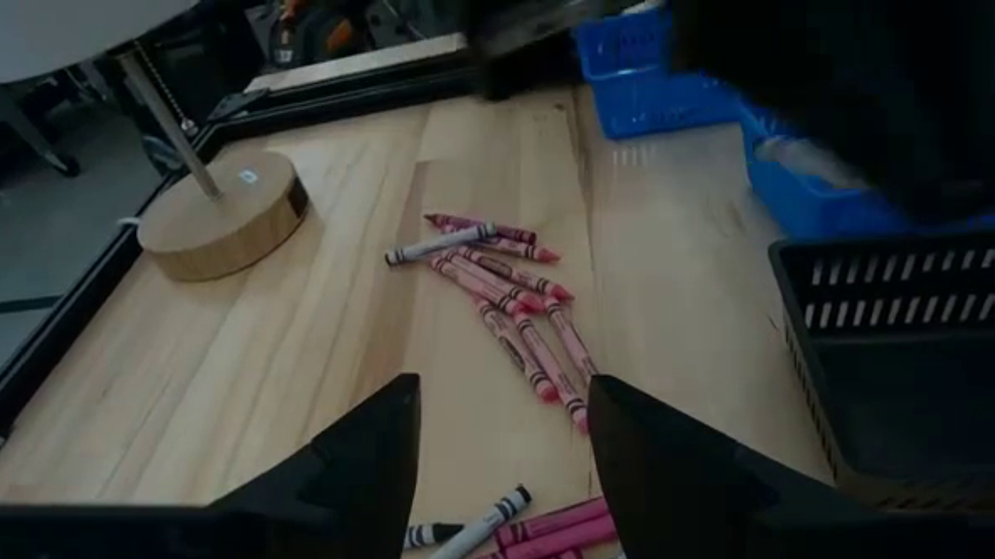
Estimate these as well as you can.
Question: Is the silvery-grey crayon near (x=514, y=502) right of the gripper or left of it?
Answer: right

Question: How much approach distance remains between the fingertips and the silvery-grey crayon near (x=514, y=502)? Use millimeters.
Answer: 97

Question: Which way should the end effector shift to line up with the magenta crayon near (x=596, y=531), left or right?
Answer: right

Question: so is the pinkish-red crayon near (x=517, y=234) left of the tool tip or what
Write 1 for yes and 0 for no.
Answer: 0

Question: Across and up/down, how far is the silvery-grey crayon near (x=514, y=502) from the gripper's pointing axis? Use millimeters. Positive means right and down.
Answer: (13, 105)

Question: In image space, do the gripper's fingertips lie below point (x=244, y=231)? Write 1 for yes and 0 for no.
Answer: 1

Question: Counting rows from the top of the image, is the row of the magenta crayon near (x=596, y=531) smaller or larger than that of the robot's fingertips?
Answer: larger

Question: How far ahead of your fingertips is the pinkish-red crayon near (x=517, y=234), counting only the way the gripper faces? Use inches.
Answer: 10.3

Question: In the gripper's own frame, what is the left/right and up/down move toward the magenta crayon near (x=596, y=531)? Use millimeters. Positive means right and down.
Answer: (45, 105)

